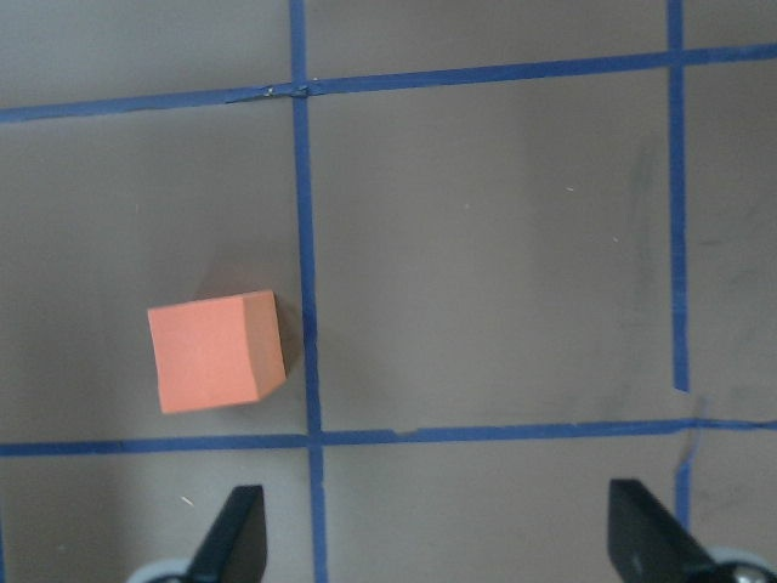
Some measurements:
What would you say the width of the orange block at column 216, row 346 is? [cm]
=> 7.7
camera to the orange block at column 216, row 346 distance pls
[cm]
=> 32.3
